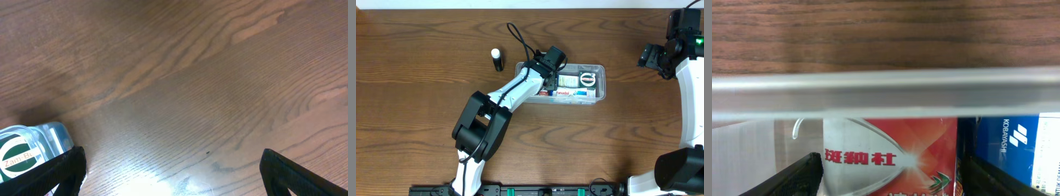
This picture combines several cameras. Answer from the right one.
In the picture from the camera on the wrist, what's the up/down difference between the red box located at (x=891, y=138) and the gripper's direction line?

0.023 metres up

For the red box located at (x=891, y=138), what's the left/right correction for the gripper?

0.003 metres to the right

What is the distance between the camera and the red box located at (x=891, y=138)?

about 0.077 metres

